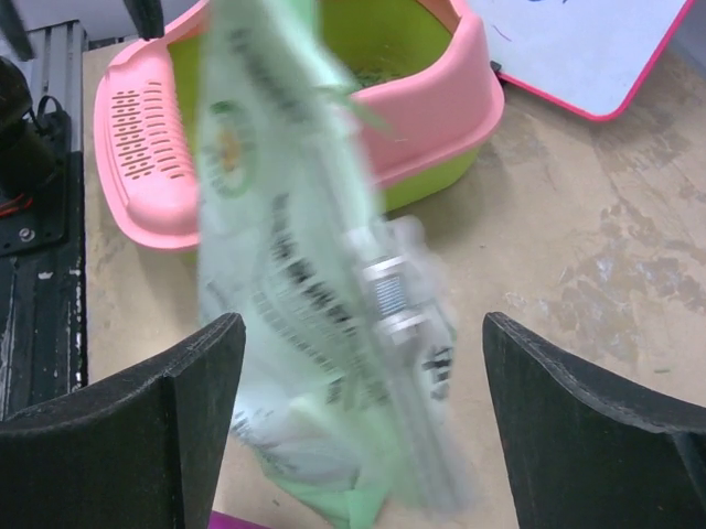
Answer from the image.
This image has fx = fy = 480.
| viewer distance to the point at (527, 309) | 40.8 centimeters |
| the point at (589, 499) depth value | 7.7 centimeters |
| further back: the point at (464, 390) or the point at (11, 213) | The point at (11, 213) |
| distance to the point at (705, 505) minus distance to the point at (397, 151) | -32.9 centimeters |
